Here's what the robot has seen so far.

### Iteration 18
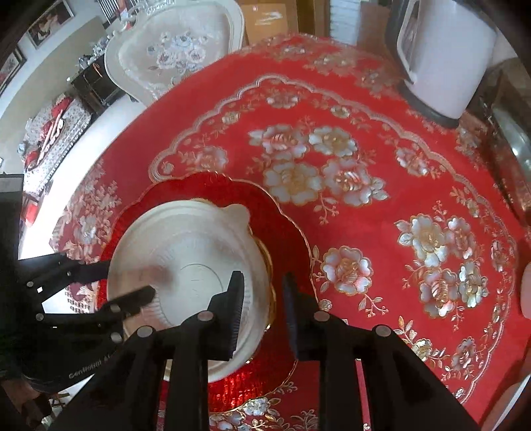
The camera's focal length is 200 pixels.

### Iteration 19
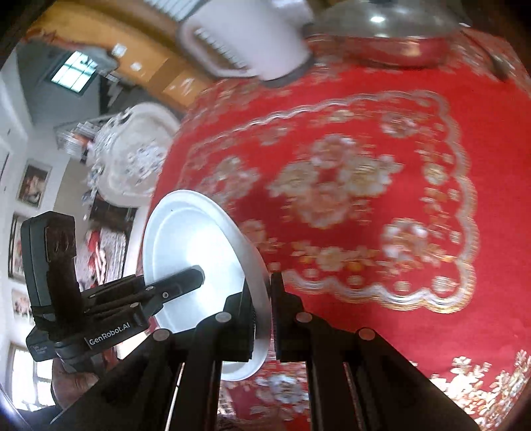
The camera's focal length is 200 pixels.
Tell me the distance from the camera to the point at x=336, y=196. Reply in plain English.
Somewhere near 0.224 metres.

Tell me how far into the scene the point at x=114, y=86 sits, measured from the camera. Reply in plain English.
It's 2.220 metres away.

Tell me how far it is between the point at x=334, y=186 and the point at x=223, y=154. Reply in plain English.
0.246 metres

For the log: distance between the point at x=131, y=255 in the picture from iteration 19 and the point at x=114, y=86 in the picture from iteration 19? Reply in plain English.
Just about 2.978 metres.

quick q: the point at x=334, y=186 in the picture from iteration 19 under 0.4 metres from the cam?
Yes.

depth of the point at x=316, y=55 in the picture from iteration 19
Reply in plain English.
Looks like 0.308 metres.

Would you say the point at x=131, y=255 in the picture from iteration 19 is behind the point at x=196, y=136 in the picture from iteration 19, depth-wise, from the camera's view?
Yes.

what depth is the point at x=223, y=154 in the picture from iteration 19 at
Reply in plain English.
Around 0.385 metres.

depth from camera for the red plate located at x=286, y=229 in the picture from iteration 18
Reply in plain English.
Around 0.142 metres.

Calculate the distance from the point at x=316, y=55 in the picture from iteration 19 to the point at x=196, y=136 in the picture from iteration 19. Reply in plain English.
~0.364 metres

